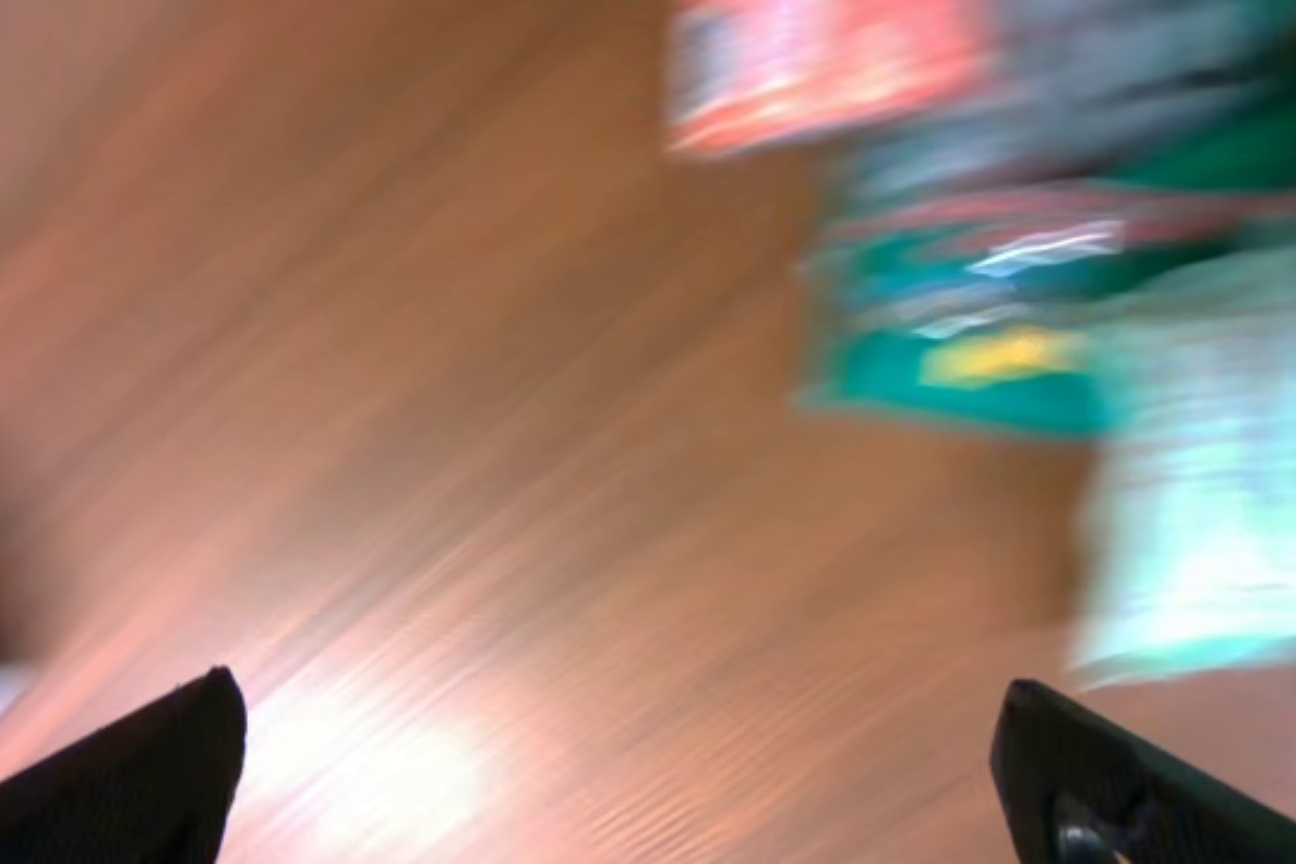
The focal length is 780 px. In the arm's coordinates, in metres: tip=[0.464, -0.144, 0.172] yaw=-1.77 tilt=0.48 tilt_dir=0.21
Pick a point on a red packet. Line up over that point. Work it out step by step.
Red packet: at (795, 68)
Spot straight below the gripper: (728, 533)
Error right in the picture ~ 0.022 m
Error up in the picture ~ 0.151 m
Picture right, in the arm's axes = (cos(yaw), sin(yaw)) = (cos(-1.77), sin(-1.77)) = (-0.198, -0.980)
Picture up, in the arm's axes = (-sin(yaw), cos(yaw)) = (0.980, -0.198)
Move = error right * picture right + error up * picture up = 0.022 * (-0.198, -0.980) + 0.151 * (0.980, -0.198) = (0.144, -0.051) m
Target = tip + move = (0.464, -0.144) + (0.144, -0.051) = (0.608, -0.195) m
Length of the move = sqrt(0.144**2 + (-0.051)**2) = 0.153 m
Already lined up (within 0.02 m)? 0.153 >= 0.02, so no
